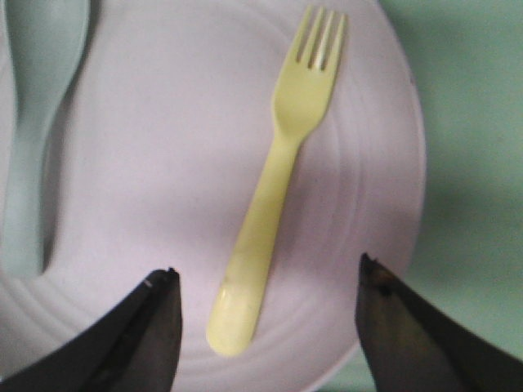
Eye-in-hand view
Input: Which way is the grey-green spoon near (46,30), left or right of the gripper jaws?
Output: left
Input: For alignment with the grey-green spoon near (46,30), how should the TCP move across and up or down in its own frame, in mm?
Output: left 100 millimeters, up 72 millimeters
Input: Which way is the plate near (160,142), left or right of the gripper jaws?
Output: left
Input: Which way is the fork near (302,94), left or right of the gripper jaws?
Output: right
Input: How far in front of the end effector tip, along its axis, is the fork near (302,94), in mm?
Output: 91 millimeters
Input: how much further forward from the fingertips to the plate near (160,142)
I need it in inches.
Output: 3.6 inches
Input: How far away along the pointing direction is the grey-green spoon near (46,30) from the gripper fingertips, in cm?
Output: 9.9 centimeters
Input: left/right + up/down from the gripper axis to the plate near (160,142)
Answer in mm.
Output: left 51 millimeters, up 22 millimeters
